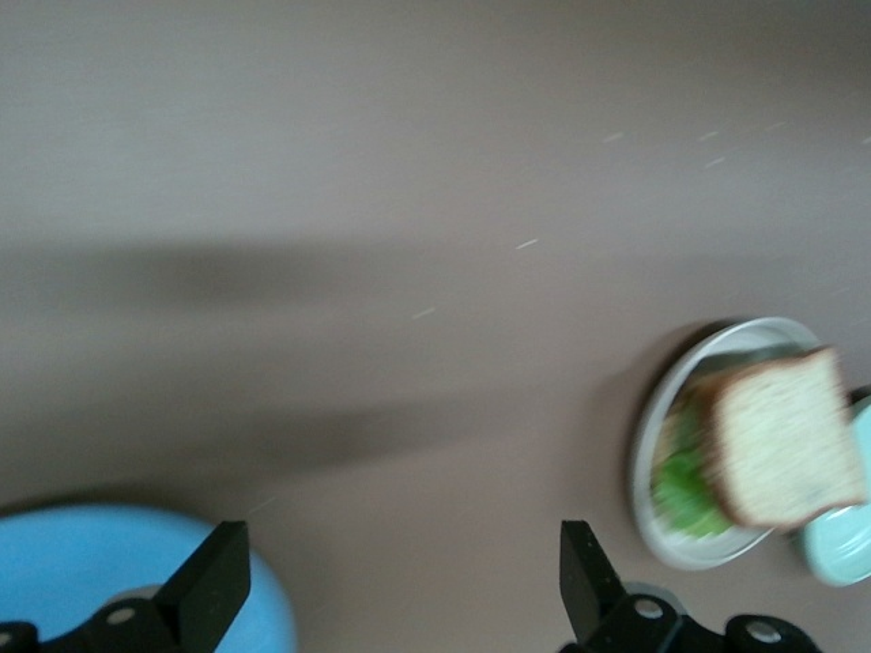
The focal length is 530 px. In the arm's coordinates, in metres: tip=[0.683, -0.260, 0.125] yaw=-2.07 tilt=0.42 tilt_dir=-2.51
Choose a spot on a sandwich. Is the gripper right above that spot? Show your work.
Sandwich: at (783, 438)
Going straight down, the gripper lands at: (326, 389)
Error right in the picture: about 0.303 m
Error up in the picture: about -0.068 m
Picture right, in the arm's axes = (cos(yaw), sin(yaw)) = (cos(-2.07), sin(-2.07)) = (-0.479, -0.878)
Picture up, in the arm's axes = (-sin(yaw), cos(yaw)) = (0.878, -0.479)
Move = error right * picture right + error up * picture up = 0.303 * (-0.479, -0.878) + (-0.068) * (0.878, -0.479) = (-0.205, -0.233) m
Target = tip + move = (0.683, -0.260) + (-0.205, -0.233) = (0.478, -0.493) m
Distance to move = sqrt((-0.205)^2 + (-0.233)^2) = 0.310 m
Lined up (within 0.02 m)? 0.310 >= 0.02, so no
